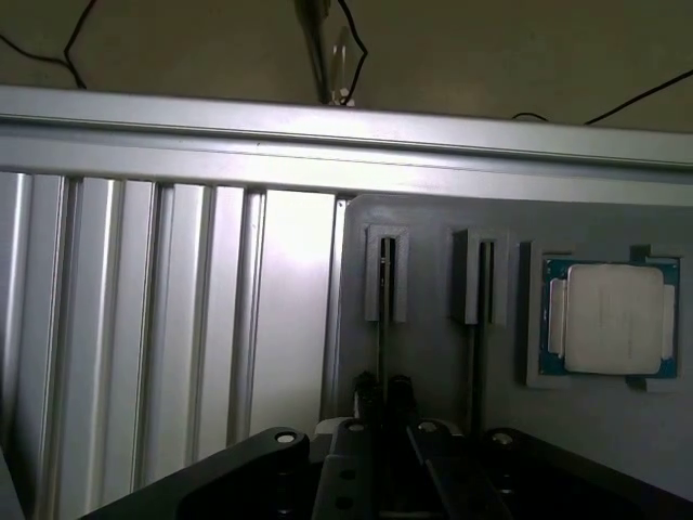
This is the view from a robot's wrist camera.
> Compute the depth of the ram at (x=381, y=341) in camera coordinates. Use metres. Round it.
0.17 m.
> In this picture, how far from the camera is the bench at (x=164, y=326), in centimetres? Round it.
18 cm.
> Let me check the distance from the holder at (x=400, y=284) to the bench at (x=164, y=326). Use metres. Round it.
0.10 m.
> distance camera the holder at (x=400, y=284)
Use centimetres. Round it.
16 cm.
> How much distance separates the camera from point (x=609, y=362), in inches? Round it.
6 in.
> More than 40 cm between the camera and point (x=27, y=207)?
Nope.
